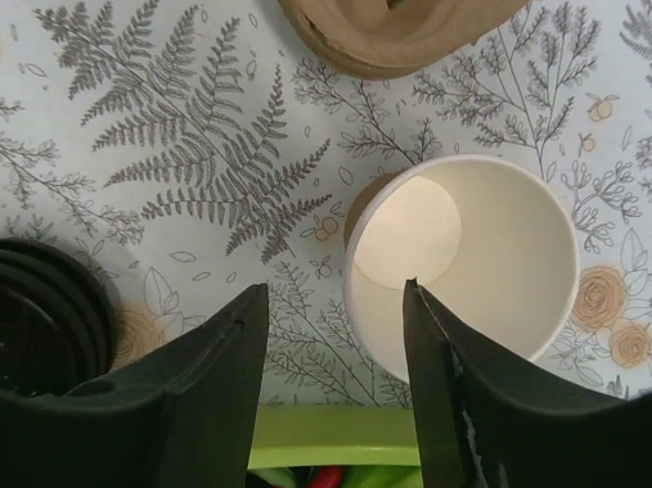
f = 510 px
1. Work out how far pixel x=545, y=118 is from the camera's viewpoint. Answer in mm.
Pixel x=545, y=118 sits about 264 mm away.
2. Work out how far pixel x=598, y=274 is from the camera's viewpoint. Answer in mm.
Pixel x=598, y=274 sits about 286 mm away.
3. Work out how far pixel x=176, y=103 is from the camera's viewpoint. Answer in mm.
Pixel x=176, y=103 sits about 242 mm away.
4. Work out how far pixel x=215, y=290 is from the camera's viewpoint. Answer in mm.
Pixel x=215, y=290 sits about 264 mm away.
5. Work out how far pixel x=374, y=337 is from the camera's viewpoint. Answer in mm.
Pixel x=374, y=337 sits about 189 mm away.
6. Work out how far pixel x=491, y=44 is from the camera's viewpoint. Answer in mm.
Pixel x=491, y=44 sits about 252 mm away.
